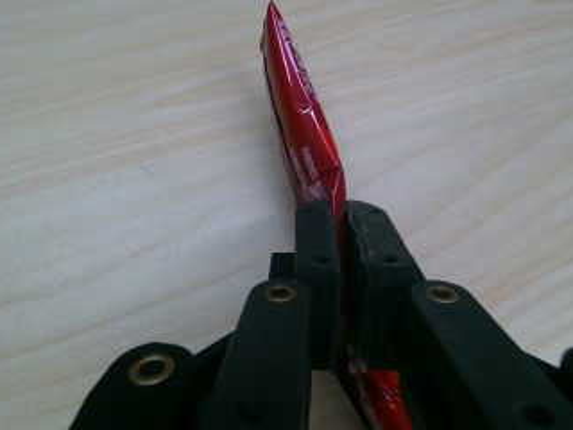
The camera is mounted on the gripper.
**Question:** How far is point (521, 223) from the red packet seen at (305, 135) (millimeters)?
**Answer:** 84 mm.

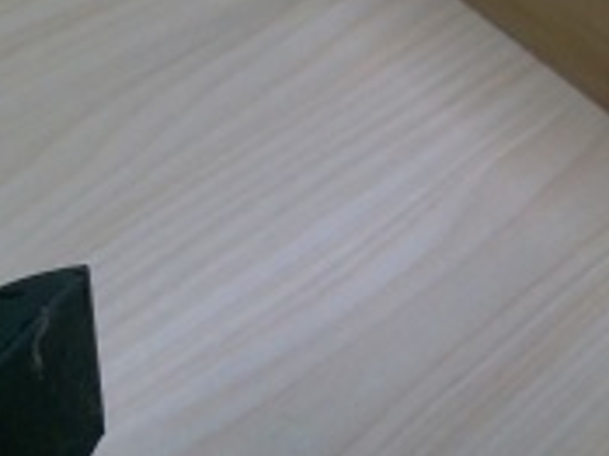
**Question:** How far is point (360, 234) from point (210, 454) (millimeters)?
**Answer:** 79 mm.

